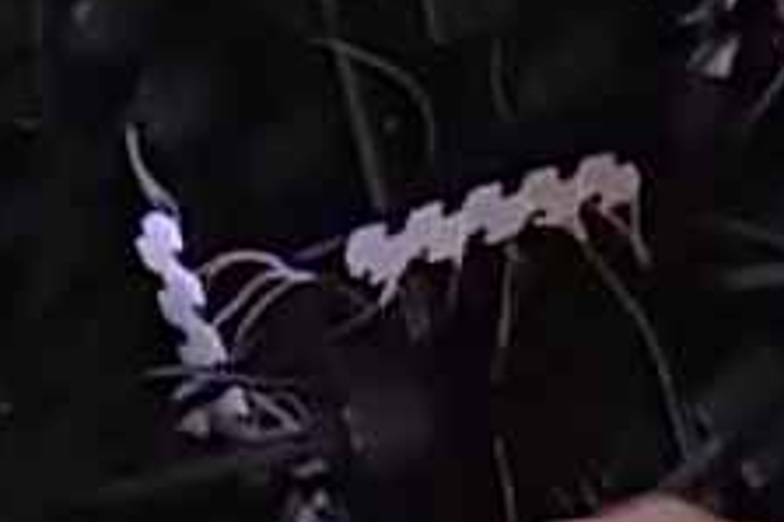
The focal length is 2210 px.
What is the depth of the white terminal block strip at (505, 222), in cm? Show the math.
Edges: (347, 270), (638, 169)
Physical size ≈ 7.7 cm
Size in pixels = √((638 - 347)² + (270 - 169)²) = 308 px
Distance = focal length · physical size / size in pixels = 2210 · 7.7 / 308 = 55.2 cm
